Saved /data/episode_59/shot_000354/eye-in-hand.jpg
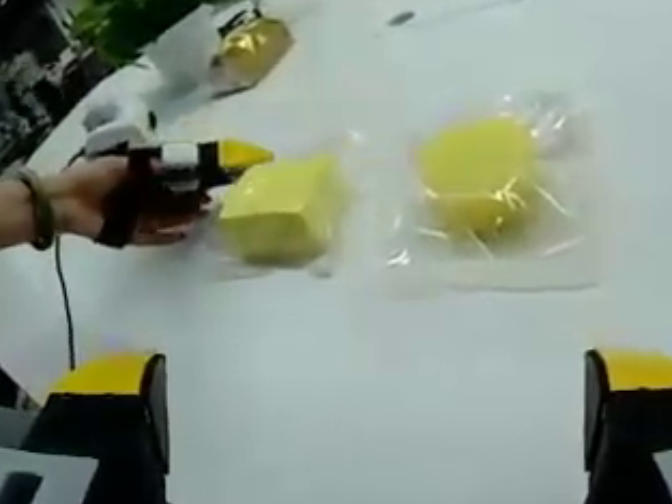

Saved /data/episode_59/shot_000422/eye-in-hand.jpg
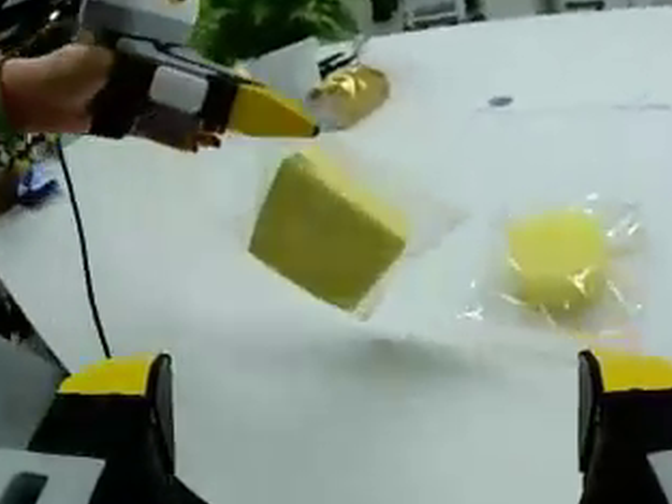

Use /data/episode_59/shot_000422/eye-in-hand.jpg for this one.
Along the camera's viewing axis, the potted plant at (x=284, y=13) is 0.75 m out.
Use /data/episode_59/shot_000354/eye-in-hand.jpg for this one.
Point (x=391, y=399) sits 0.24 m from the camera.
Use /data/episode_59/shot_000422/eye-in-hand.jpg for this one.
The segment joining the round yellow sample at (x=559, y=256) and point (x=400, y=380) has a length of 0.13 m.
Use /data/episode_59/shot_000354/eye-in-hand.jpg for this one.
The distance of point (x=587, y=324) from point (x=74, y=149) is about 1.27 m.
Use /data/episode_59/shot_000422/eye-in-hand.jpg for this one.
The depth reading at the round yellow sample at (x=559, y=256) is 0.28 m.
